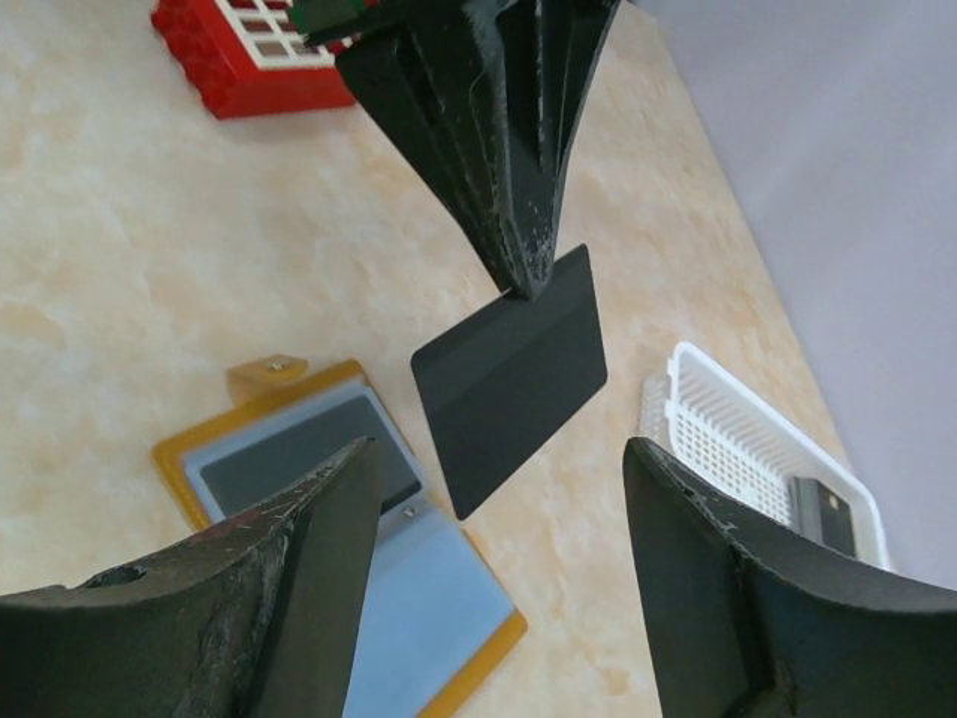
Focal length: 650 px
Which side of centre would the red block at (251, 71) appear on in a copy of this photo wrongly mirrored left-to-right twice, right or left?
Answer:
Left.
Would the part of the white slotted tray at (706, 418) survive a crop that discards the right half of the image?
Answer:
No.
